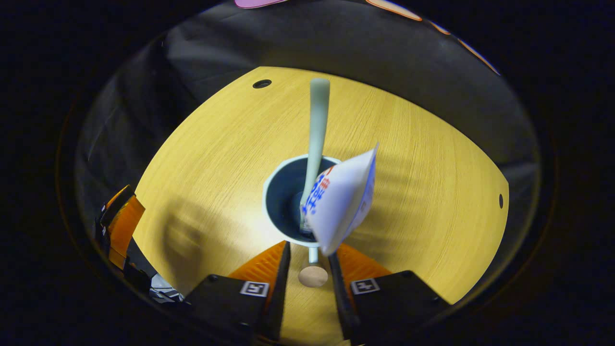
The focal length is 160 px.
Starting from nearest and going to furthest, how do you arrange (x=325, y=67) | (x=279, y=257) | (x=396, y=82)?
(x=279, y=257) → (x=396, y=82) → (x=325, y=67)

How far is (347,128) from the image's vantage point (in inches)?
11.69

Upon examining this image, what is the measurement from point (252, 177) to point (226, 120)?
20.8 cm

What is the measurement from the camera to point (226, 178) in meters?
0.259

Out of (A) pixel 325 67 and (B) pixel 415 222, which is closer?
(B) pixel 415 222

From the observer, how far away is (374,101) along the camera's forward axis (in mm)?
334

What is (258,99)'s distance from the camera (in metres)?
0.352

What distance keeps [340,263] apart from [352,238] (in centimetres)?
12.9

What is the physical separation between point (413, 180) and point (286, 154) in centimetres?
24.5

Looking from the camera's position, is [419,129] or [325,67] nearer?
[419,129]

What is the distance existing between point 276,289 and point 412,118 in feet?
1.469

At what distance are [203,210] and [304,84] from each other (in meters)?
0.435

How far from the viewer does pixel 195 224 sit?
22.6cm

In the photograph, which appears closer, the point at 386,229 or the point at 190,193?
the point at 386,229

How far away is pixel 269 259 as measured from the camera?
0.102 metres

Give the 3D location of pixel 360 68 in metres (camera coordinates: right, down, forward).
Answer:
(0.139, -0.328, 0.297)

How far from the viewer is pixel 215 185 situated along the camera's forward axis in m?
0.255

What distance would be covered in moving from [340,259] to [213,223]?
0.233 m

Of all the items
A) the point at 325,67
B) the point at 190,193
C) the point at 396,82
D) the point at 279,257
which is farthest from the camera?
the point at 325,67

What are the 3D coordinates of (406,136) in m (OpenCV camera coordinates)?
(0.221, -0.103, 0.286)

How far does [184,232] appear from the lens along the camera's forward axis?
219 millimetres

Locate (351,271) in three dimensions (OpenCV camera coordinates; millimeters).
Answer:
(29, 72, 83)

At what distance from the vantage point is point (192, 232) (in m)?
0.219
